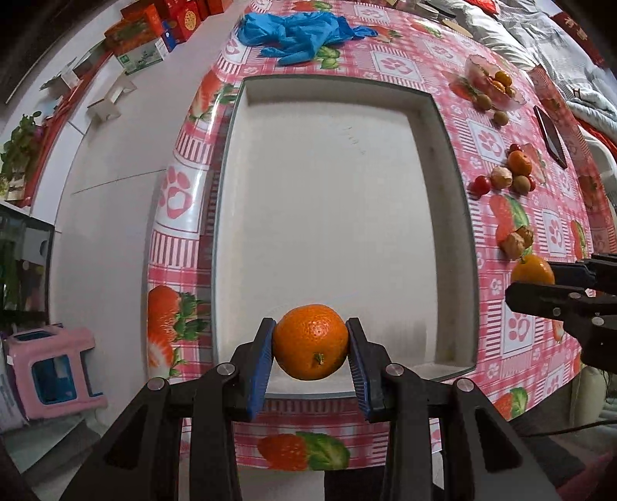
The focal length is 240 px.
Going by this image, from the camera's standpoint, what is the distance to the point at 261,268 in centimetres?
19.4

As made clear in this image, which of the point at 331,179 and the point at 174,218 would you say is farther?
the point at 331,179

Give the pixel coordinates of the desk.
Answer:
(513,328)

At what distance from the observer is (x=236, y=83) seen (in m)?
0.222

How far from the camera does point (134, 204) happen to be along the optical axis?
0.681 ft

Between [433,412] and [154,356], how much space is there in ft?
0.622

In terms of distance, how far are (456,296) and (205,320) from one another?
22.7cm

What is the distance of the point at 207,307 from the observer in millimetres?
188

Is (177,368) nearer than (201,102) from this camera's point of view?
Yes

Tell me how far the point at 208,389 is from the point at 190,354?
14.0 cm

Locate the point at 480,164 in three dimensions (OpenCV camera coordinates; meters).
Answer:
(0.214, -0.125, 0.226)

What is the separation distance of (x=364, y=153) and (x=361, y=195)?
4.7 cm

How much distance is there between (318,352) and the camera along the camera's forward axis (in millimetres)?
97

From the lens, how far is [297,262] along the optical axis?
0.196m

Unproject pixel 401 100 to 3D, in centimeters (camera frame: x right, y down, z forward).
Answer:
(10.4, -18.8, 21.5)

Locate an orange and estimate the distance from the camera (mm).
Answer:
(311, 342), 98 mm

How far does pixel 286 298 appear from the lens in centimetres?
19.1

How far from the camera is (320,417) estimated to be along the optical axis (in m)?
0.178
